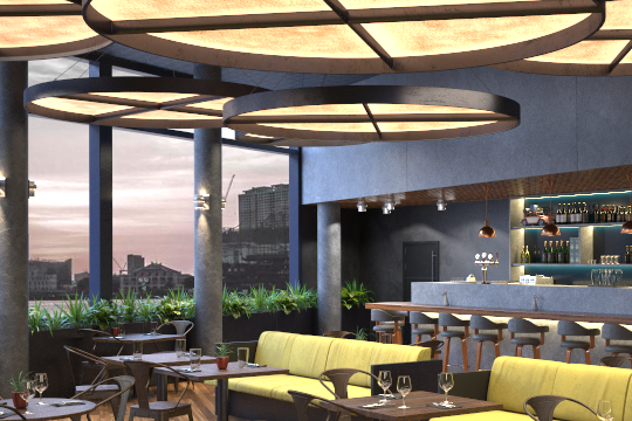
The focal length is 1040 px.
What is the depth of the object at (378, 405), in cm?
690.4
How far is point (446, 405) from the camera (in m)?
6.894
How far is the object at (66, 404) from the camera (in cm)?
707.2
